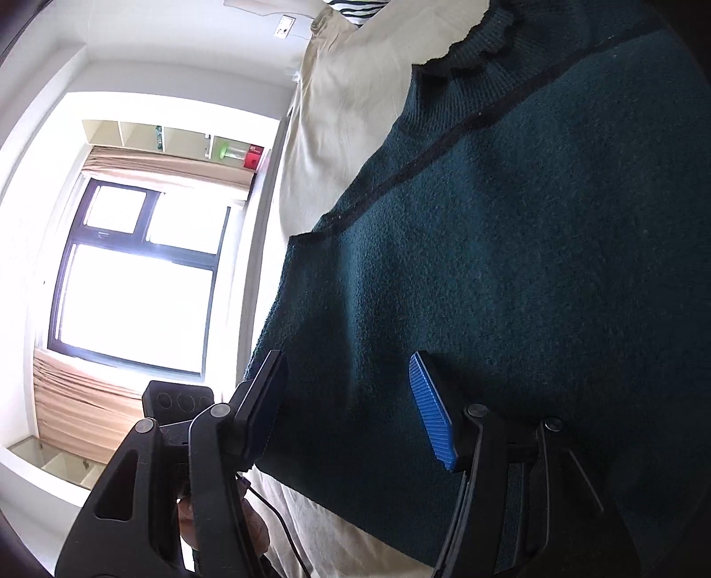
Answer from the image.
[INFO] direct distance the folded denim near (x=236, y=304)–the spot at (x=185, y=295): folded denim not found
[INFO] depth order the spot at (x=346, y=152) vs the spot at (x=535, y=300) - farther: the spot at (x=346, y=152)
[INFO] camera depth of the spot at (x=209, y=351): 6 feet
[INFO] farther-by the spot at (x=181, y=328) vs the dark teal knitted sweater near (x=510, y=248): 6 feet
